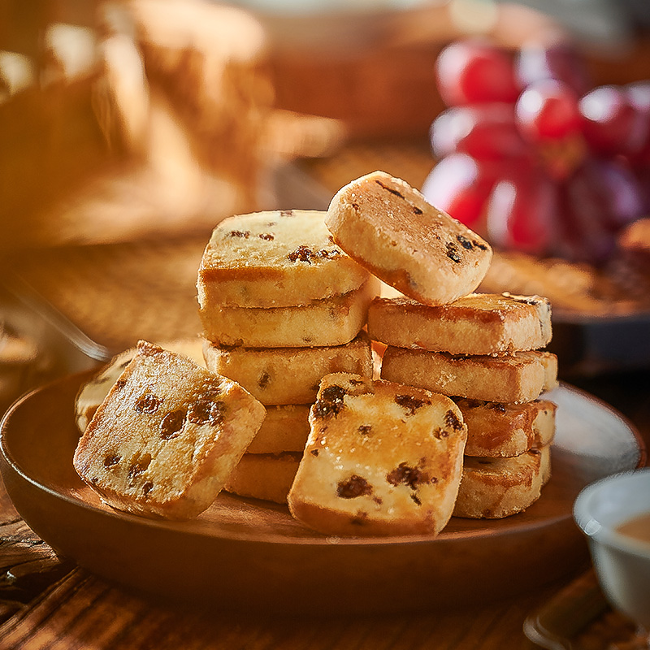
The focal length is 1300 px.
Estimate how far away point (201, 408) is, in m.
0.312
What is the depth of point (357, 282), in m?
0.327
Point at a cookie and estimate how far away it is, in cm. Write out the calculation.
Position in the image: (166, 435)
Edge pixels: (93, 487), (237, 385)
Apparent size = √((237 − 93)² + (487 − 385)²) = 176 px
True size ≈ 4.2 cm
Depth = focal length × true size ÷ apparent size = 1300 × 4.2 ÷ 176 = 31.0 cm
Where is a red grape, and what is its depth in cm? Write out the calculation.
Position in the image: (582, 220)
Edge pixels: (578, 169), (587, 262)
Apparent size = √((587 − 578)² + (262 − 169)²) = 93 px
True size ≈ 3.3 cm
Depth = focal length × true size ÷ apparent size = 1300 × 3.3 ÷ 93 = 46.1 cm
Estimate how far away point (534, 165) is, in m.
0.459
